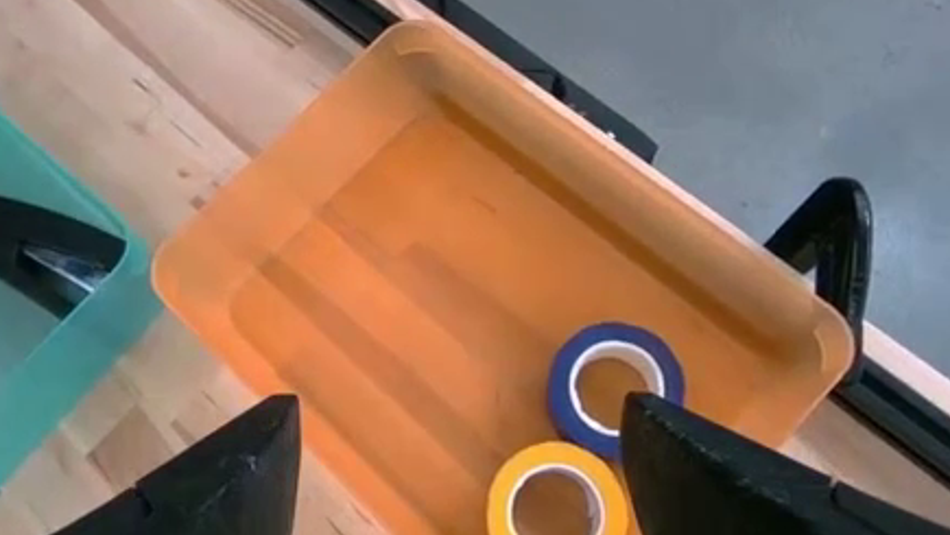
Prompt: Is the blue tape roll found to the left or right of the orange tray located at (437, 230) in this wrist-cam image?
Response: right

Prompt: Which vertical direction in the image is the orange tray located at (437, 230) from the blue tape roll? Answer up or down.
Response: up

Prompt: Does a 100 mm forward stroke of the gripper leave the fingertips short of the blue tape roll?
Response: yes

